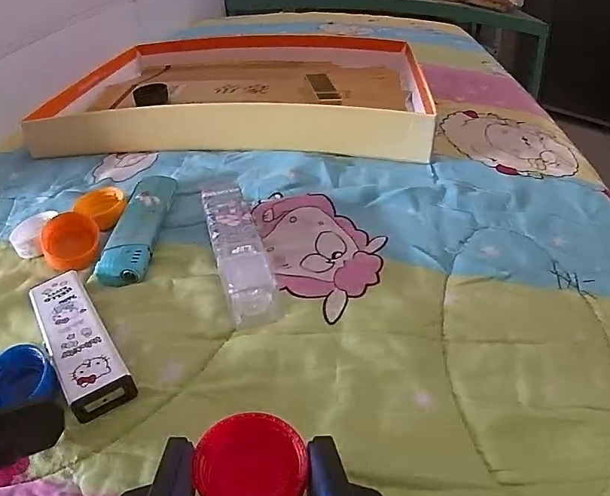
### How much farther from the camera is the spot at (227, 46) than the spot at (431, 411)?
Approx. 32.7 cm

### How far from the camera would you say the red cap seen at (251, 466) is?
Approx. 10.7 cm

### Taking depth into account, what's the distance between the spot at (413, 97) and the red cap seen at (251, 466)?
Approx. 35.1 cm

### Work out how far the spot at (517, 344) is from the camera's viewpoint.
Approx. 17.3 cm

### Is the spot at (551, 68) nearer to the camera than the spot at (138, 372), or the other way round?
The spot at (138, 372)

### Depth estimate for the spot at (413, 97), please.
Approx. 38.3 cm

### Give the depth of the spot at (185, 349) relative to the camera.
Approx. 16.9 cm

